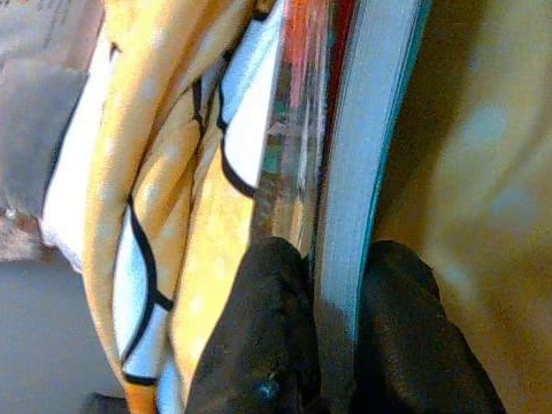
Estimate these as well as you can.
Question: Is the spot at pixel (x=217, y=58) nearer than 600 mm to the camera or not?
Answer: yes

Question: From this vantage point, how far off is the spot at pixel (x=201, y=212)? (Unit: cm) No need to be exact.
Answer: 29 cm

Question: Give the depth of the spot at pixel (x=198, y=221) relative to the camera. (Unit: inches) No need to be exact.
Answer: 11 in

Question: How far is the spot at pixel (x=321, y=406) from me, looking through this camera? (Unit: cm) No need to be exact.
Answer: 6 cm

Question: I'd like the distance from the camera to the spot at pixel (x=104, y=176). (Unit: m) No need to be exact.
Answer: 0.28 m

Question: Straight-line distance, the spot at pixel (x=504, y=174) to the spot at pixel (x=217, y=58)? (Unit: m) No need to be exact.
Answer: 0.22 m

